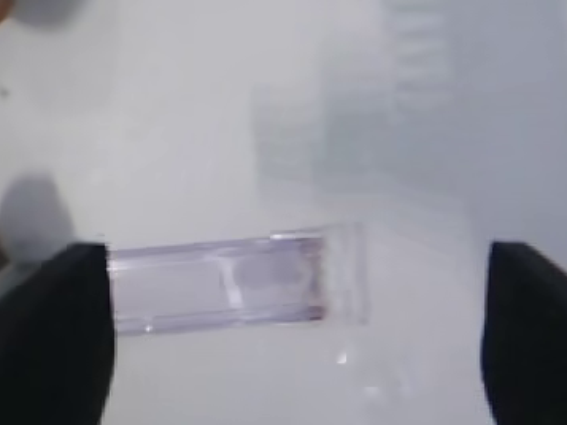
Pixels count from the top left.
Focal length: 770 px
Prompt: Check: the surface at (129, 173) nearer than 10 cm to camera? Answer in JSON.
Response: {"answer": false}

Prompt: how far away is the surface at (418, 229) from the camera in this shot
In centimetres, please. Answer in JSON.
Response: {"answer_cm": 31.5}

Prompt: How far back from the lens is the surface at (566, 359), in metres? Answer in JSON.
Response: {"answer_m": 0.093}

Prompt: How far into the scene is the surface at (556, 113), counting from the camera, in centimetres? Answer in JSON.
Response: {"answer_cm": 30.5}

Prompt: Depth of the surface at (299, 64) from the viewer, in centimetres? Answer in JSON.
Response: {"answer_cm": 30.3}

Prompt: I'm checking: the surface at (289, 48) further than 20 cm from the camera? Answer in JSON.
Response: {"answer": true}

